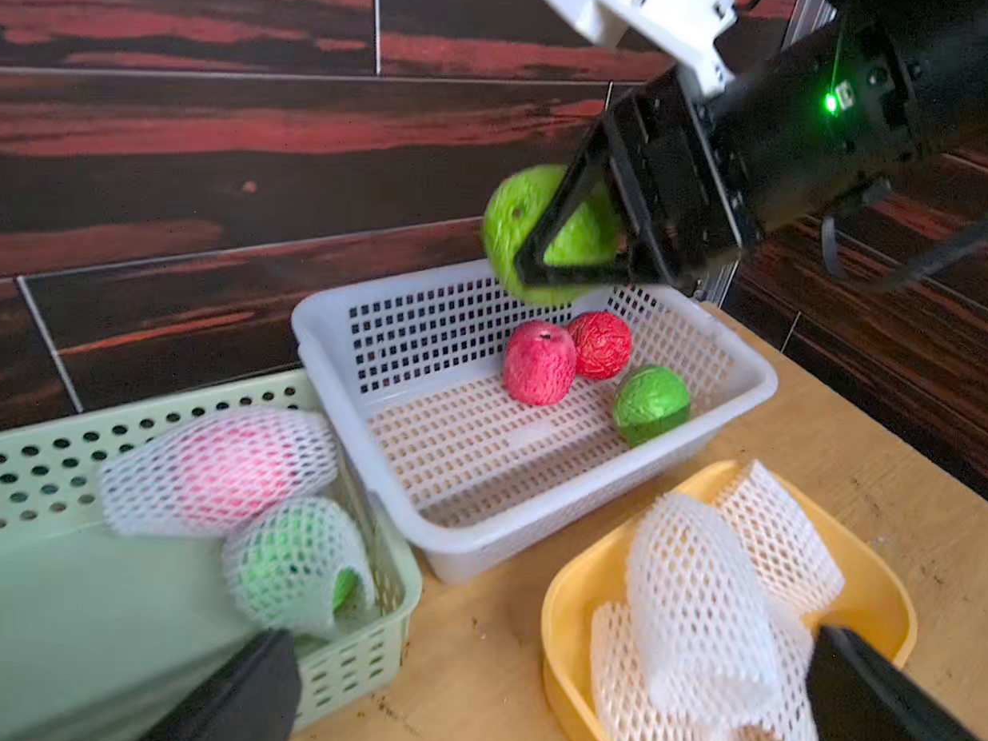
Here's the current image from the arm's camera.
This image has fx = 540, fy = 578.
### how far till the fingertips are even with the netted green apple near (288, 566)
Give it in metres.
0.157 m

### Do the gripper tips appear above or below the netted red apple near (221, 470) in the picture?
Below

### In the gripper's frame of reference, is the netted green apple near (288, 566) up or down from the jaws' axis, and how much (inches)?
Down 5.8 in

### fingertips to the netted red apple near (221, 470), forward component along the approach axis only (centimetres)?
20.4 cm

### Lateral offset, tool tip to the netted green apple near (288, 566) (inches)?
Left 5.6 in

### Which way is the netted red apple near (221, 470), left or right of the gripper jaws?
Left

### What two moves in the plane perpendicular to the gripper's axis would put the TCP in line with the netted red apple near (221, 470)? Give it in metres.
Left 0.200 m, then down 0.123 m

